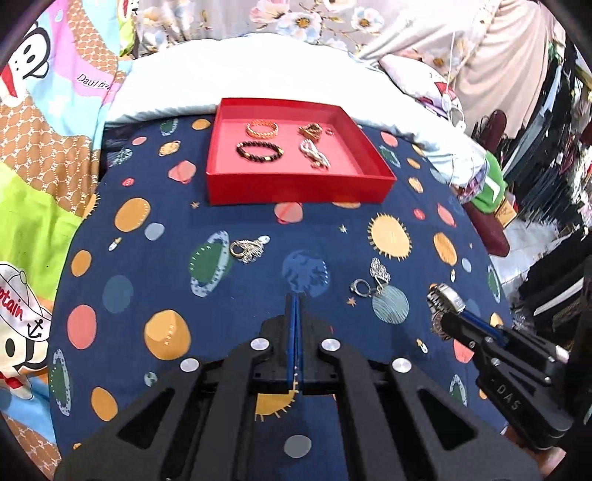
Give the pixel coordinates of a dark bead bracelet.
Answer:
(259, 150)

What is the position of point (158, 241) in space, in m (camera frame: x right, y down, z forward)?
(-0.152, 0.001, 0.219)

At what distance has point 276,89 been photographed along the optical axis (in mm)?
435

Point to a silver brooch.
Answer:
[246, 250]

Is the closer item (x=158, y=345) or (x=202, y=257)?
(x=158, y=345)

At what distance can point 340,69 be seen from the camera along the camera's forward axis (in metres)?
0.74

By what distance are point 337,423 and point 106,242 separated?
1.023 feet

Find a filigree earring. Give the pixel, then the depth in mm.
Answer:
(380, 272), 253 mm

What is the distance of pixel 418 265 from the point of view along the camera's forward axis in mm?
270

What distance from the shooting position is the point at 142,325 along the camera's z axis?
166mm

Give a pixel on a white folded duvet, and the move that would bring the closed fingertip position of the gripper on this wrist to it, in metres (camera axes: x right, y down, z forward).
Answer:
(236, 70), offset (-0.165, -0.507, 0.358)

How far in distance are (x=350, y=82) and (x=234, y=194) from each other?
675mm

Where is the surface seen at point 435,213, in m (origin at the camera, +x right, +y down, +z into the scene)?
(0.245, -0.047, 0.345)

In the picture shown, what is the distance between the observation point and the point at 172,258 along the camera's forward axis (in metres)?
0.21

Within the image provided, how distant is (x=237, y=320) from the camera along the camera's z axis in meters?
0.19

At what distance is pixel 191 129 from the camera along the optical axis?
1.150 ft

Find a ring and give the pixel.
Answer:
[359,286]

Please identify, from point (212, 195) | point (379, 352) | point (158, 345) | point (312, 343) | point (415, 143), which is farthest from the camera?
point (415, 143)

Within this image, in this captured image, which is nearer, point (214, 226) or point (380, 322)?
point (380, 322)

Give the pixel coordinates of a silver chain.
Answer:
[314,154]

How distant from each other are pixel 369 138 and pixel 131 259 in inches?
18.77

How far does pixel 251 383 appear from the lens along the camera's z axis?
62 millimetres

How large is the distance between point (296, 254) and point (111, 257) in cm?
21.5
